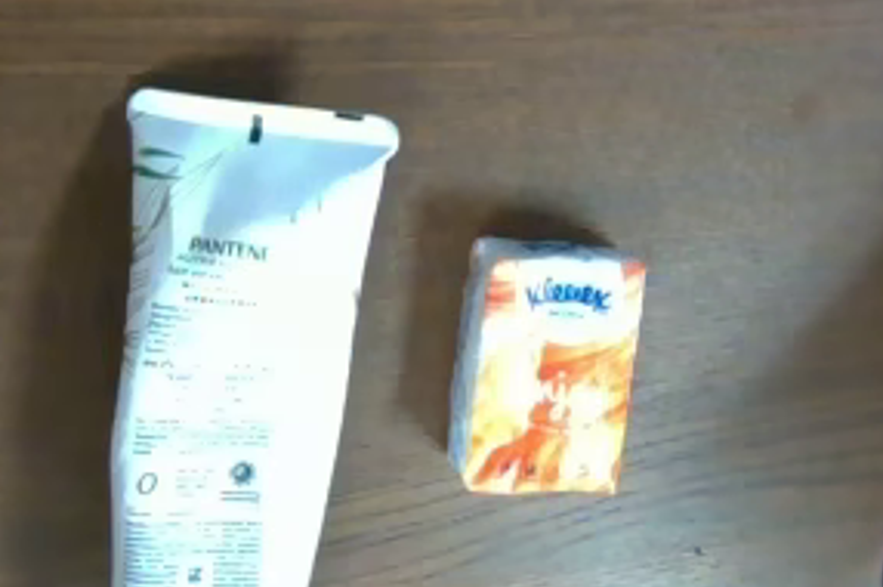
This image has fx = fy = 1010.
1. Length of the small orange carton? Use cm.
Approximately 7.7 cm
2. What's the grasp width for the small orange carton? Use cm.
Approximately 5.4 cm
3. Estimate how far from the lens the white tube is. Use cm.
Approximately 27.2 cm
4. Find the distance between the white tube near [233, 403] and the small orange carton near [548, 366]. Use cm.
Approximately 9.4 cm
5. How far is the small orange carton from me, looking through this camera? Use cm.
Approximately 30.1 cm
